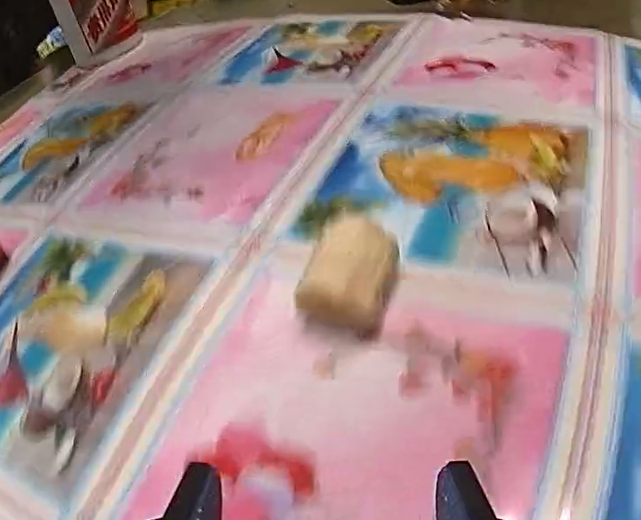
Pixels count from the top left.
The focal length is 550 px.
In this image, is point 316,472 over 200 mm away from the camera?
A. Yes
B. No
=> B. No
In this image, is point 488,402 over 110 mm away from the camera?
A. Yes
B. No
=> A. Yes
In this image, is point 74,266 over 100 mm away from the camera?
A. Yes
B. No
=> A. Yes
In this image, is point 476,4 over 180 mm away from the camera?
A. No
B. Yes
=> B. Yes
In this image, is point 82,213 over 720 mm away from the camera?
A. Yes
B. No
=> B. No
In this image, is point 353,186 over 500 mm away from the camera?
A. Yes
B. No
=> B. No
